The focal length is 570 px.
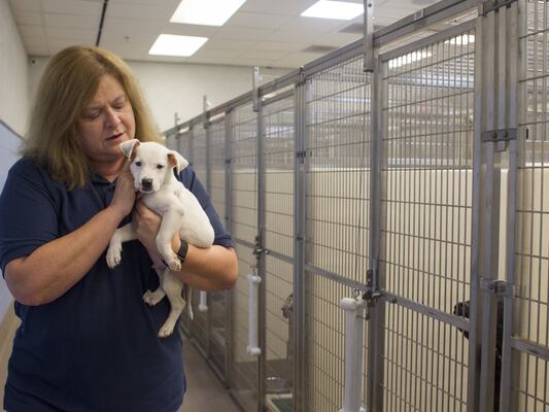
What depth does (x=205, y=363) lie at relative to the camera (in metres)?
4.56

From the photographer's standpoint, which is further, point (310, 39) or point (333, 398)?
point (310, 39)

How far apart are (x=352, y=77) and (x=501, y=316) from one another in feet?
3.53

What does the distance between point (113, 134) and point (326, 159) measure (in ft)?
3.81

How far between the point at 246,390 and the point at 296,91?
6.89ft

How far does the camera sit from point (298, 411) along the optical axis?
2.67m

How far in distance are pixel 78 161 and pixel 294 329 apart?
1.59m

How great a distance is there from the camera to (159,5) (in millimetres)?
6077

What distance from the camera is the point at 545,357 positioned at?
50.9 inches

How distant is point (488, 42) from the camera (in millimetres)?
1422

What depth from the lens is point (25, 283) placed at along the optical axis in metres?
1.19

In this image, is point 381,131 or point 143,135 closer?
point 143,135

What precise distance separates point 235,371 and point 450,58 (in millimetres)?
2839

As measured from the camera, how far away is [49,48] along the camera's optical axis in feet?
28.1

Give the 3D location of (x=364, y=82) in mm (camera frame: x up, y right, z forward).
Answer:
(447, 325, 2055)

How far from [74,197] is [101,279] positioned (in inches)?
8.0

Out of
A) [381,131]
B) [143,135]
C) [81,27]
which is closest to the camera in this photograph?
[143,135]

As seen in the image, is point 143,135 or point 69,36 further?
point 69,36

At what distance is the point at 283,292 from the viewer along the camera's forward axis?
2.96m

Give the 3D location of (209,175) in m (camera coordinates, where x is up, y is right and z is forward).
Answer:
(0.24, -0.50, 4.42)

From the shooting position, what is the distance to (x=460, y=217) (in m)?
1.63

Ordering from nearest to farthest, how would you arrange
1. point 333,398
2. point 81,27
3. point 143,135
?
point 143,135 → point 333,398 → point 81,27

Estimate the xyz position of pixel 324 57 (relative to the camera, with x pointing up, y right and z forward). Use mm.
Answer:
(596, 202, 2270)
